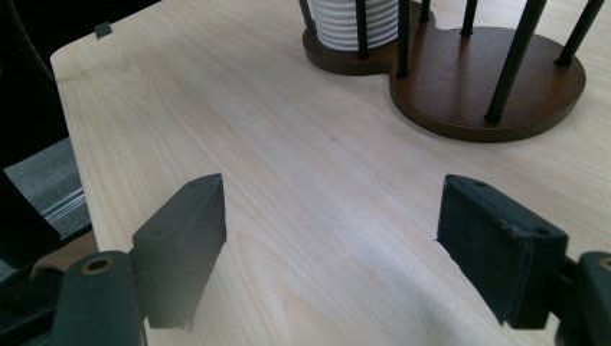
please estimate depth for pixel (500, 209) -> 7.5 centimeters
What's the distance to pixel (275, 189) from the camera position? -> 18.2 centimeters
Tell me the distance from the viewpoint to pixel (167, 267). -> 6.6 centimeters
Tell me how far into the scene pixel (433, 323) sits, measured from the camera. -> 12.2 centimeters
Estimate the camera's range to pixel (336, 180). -> 17.7 centimeters
